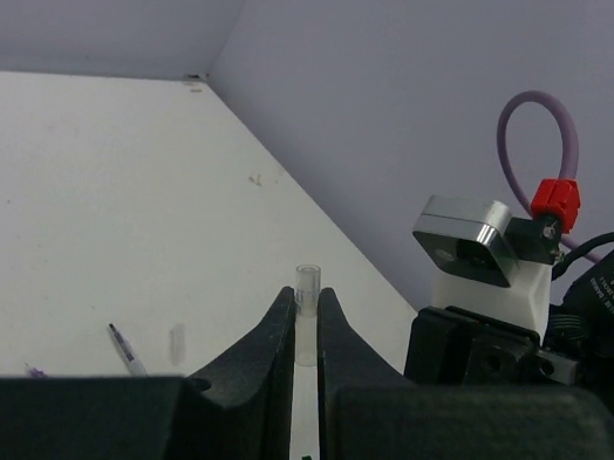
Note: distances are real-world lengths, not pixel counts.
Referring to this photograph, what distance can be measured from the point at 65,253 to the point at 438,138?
55.4 cm

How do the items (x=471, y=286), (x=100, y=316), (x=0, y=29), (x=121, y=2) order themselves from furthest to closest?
(x=121, y=2) → (x=0, y=29) → (x=100, y=316) → (x=471, y=286)

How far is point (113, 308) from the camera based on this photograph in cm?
46.5

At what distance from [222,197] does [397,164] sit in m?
0.302

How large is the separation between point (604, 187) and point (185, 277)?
0.575 meters

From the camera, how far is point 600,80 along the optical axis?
593 mm

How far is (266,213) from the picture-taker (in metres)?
0.724

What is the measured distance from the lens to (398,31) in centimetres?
73.5

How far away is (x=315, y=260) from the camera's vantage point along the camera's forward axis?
0.711 meters

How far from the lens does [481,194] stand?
71.2 centimetres

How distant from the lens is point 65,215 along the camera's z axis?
511 mm

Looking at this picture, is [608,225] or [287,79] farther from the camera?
[287,79]

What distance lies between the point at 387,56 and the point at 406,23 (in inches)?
2.22

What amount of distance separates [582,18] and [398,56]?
0.264 meters

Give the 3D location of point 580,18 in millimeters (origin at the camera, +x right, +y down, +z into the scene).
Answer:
(363, -282, 592)

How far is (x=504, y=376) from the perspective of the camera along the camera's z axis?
0.615ft

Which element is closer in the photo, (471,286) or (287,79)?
(471,286)

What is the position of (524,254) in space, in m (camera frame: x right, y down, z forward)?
(0.098, 0.011, 0.200)

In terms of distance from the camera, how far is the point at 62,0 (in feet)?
2.102

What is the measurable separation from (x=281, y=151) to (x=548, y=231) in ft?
2.440

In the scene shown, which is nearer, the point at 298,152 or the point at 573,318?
the point at 573,318

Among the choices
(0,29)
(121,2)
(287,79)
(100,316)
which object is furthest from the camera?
(287,79)

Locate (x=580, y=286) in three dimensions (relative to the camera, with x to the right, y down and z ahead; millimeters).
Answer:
(154, 32, 248)
